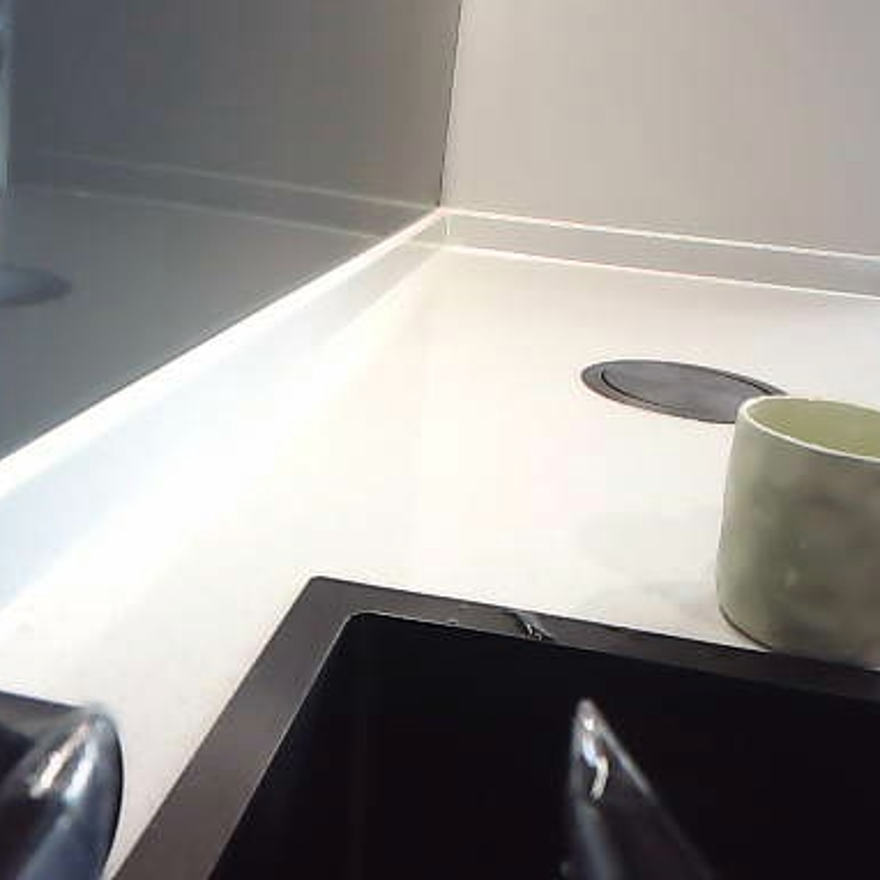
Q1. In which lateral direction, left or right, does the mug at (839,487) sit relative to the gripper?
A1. I'm going with right.

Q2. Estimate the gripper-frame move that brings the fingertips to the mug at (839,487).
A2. It's 16.6 cm to the right, 17.9 cm down and 27.3 cm forward.

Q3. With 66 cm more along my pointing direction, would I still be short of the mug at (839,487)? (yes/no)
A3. No.

